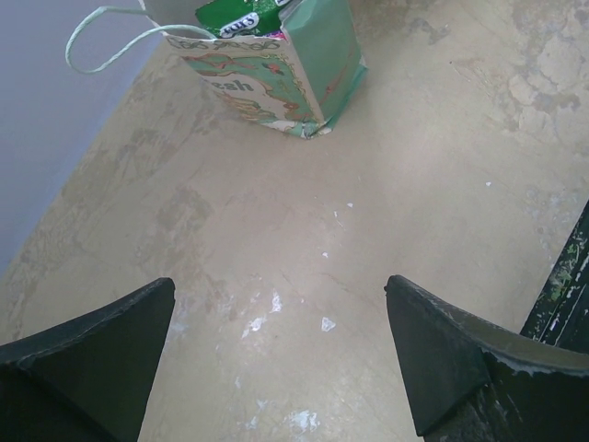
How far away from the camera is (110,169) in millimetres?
598

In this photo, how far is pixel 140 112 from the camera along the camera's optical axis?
0.614 meters

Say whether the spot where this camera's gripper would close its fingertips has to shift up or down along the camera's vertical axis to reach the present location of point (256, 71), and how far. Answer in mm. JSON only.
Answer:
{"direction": "up", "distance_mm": 176}

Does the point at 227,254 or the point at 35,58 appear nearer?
the point at 227,254

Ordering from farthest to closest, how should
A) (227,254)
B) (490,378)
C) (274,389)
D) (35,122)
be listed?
(35,122) > (227,254) > (274,389) > (490,378)

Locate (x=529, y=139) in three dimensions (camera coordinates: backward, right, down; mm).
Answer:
(-421, 274, -101)

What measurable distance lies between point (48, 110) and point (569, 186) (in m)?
0.743

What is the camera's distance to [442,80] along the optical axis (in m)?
0.472

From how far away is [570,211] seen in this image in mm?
389

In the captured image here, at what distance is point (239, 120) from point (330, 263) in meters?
0.266

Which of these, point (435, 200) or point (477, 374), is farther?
point (435, 200)

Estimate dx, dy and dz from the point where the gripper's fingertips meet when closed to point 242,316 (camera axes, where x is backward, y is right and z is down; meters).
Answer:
(-0.314, -0.065, 0.094)

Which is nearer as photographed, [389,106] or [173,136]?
[389,106]

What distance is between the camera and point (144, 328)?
0.119 metres

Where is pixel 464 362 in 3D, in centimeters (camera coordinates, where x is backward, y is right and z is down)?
(-8.2, 3.8, 3.2)

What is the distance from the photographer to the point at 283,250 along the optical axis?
0.471m

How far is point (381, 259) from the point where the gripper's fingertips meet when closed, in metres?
0.304

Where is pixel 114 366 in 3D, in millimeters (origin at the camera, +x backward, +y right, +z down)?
(-99, -51, 40)

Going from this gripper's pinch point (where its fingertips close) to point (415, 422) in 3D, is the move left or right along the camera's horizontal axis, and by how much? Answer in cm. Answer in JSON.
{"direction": "right", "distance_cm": 4.6}

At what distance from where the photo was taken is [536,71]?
440 mm

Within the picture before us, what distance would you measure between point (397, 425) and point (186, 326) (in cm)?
28.7

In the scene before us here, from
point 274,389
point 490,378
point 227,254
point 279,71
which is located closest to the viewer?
point 490,378

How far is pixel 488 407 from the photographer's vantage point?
0.237ft

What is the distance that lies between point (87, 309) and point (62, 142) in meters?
0.295

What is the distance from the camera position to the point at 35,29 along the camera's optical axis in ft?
1.686

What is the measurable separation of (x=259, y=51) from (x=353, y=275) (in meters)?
0.268

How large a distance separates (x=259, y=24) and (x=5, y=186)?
504mm
